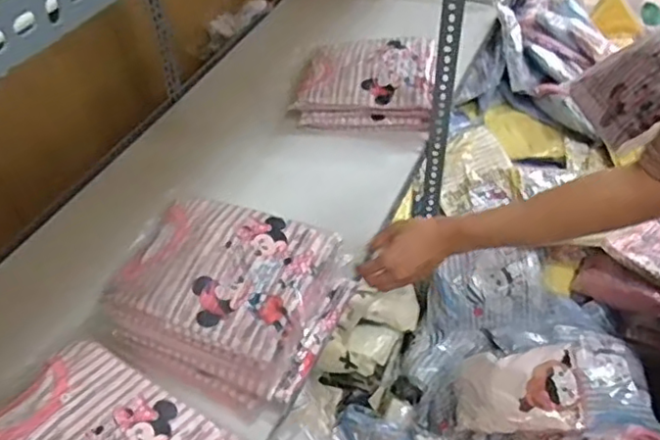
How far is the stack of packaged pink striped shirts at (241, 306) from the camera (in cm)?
92.7
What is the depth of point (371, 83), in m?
1.278
